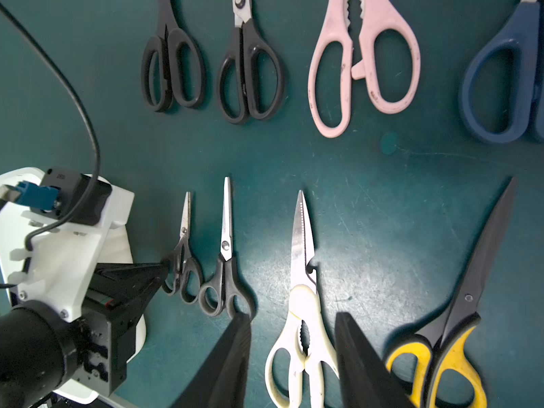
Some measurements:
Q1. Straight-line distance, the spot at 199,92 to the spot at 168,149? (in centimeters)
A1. 7.1 cm

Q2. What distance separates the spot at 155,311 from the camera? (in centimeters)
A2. 29.2 cm

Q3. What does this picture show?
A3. Several pairs of scissors with black, pink, blue, cream and yellow handles lie on a dark green surface, with robot equipment at the left and two dark gripper fingers at the bottom.

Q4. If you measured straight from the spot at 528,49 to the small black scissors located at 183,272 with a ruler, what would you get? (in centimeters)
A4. 31.6 cm

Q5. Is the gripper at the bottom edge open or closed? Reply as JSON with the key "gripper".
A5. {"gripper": "open"}

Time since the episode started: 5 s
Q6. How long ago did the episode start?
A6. The episode started 5 seconds ago.

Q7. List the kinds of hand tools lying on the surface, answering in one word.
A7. Scissors

